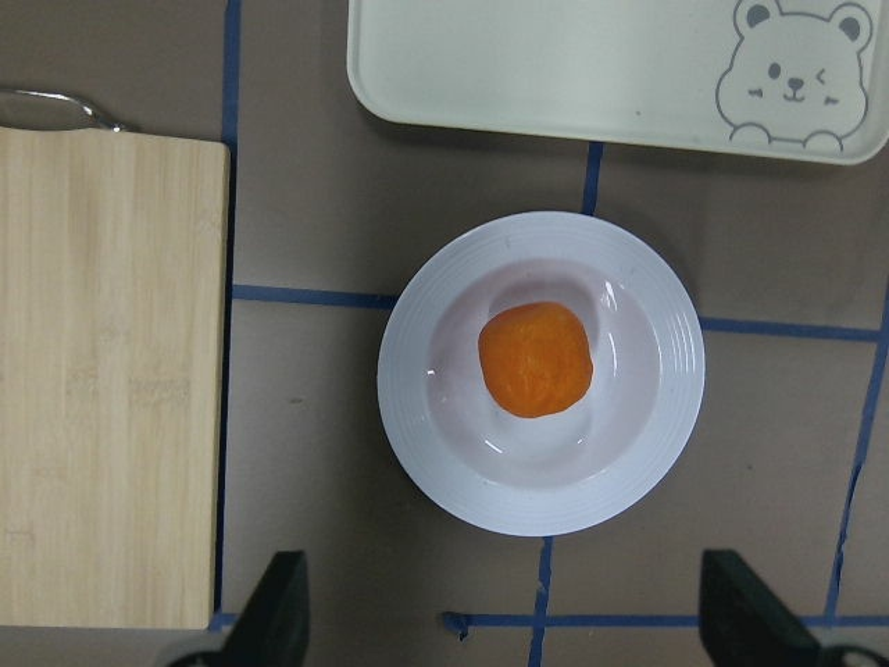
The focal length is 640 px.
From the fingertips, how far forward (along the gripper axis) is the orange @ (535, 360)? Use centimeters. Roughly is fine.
23 cm
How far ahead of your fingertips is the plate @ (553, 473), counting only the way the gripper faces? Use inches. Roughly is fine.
11 in
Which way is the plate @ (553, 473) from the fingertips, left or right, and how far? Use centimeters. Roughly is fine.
right 6 cm
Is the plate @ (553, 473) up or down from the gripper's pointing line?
down
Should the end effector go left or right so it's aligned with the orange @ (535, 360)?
right
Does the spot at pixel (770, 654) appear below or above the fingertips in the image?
below
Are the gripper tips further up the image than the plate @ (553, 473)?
no
